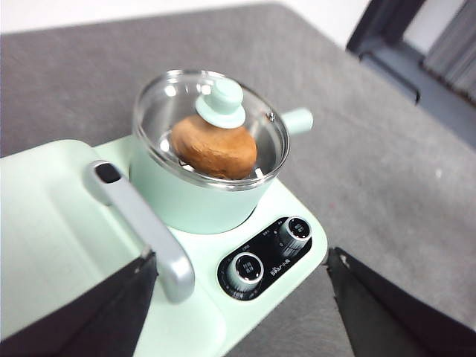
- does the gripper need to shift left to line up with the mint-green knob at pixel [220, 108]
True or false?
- True.
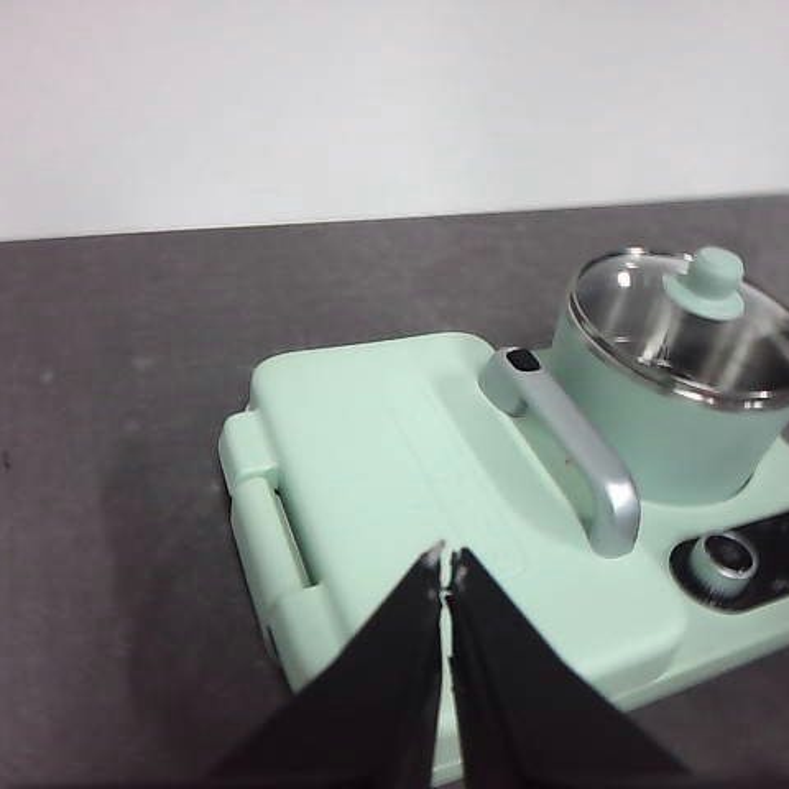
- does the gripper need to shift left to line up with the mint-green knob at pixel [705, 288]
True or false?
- False.
